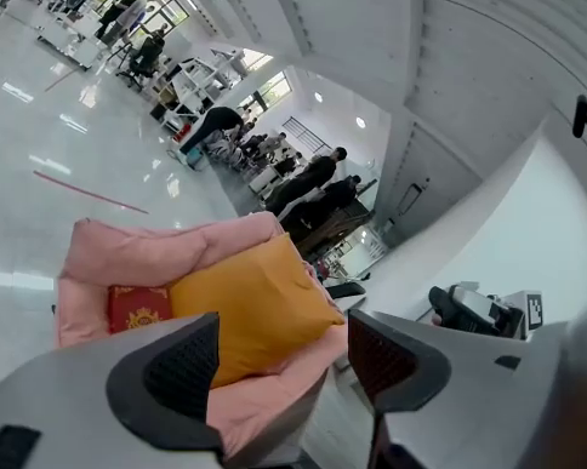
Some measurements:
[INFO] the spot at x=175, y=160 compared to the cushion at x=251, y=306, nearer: the cushion at x=251, y=306
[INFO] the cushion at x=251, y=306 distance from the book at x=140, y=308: 0.32 m
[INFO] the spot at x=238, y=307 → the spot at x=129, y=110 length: 3.36 m
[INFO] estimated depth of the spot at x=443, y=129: 1.55 m
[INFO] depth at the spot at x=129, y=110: 1.83 m
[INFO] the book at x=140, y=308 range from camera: 0.40 m
